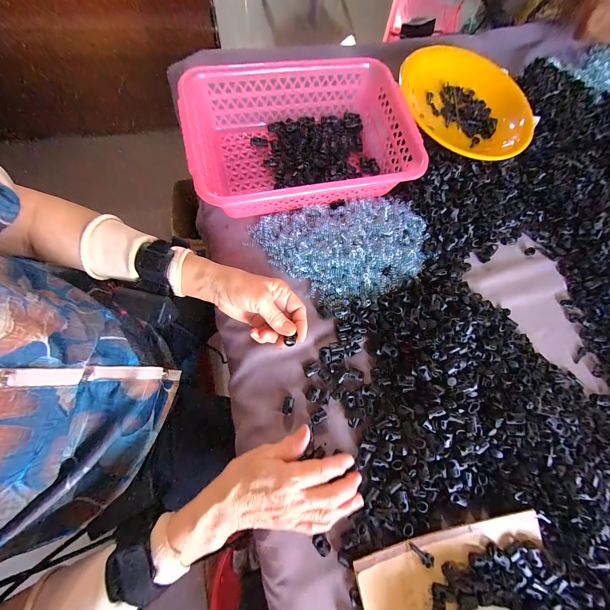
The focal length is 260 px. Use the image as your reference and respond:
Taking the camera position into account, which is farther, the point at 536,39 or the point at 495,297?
the point at 536,39

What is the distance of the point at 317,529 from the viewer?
275 mm

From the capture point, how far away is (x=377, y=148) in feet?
1.38

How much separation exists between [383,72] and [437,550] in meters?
0.62

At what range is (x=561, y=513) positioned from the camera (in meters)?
0.29

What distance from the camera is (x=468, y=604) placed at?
10.87 inches

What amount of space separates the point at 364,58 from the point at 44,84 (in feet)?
2.62

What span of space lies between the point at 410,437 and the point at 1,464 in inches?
13.98

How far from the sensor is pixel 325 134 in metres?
0.42

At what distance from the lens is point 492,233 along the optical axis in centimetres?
40.9

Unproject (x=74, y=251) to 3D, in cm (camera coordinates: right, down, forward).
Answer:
(-25.3, -5.9, 29.0)

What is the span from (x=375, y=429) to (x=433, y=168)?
1.268 ft

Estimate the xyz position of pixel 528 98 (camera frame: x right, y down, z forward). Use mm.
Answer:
(402, -371, 474)

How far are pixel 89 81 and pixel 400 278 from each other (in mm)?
938

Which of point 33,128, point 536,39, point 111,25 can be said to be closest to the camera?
point 536,39

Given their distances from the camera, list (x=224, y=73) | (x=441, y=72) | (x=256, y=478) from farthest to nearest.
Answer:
(x=441, y=72)
(x=224, y=73)
(x=256, y=478)

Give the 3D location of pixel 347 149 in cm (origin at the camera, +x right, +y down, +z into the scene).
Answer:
(6.9, -25.3, 42.9)

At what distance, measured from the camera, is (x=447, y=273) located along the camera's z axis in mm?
380

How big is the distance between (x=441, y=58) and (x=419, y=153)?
268mm

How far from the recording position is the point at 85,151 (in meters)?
0.78

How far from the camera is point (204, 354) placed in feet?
1.57

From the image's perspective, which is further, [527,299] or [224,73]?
[527,299]
